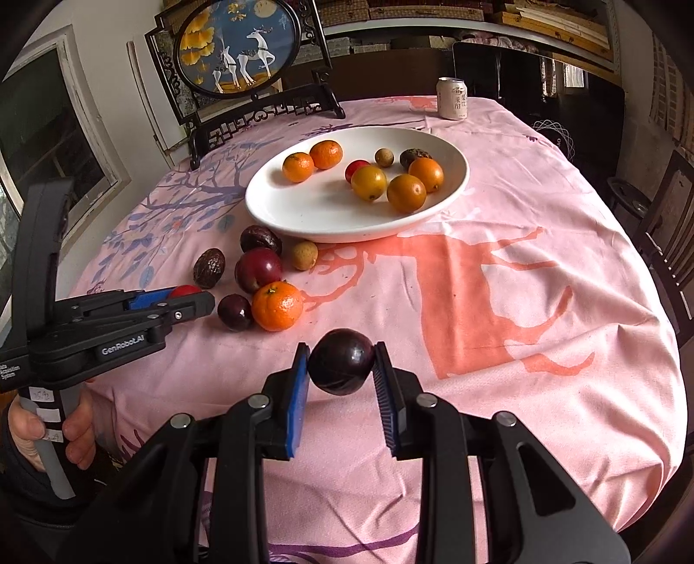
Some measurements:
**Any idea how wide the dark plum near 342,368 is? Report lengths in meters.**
0.026 meters

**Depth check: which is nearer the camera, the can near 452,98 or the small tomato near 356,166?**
The small tomato is the nearer one.

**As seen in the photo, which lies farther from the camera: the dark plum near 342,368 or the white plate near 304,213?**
I'd go with the white plate.

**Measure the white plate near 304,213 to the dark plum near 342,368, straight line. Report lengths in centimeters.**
About 20.7 centimeters, straight-line.

